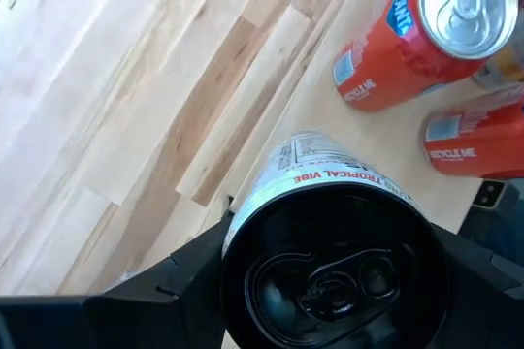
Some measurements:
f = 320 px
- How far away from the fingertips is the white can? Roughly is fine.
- 3 cm
